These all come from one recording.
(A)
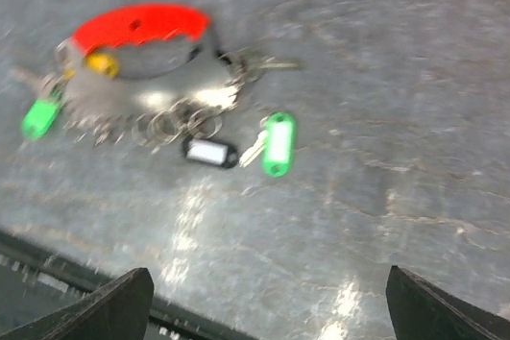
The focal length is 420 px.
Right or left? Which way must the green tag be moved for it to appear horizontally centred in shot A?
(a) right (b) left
a
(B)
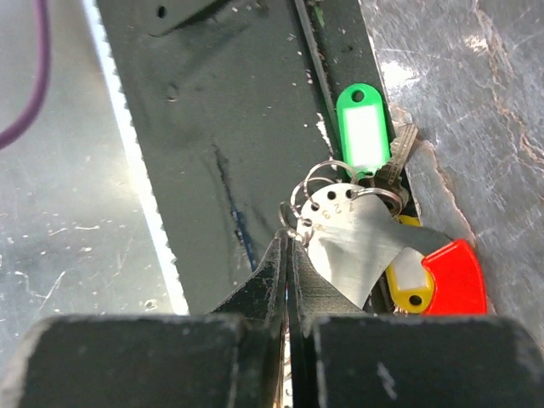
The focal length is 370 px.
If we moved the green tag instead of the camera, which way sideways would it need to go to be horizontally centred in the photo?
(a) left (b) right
a
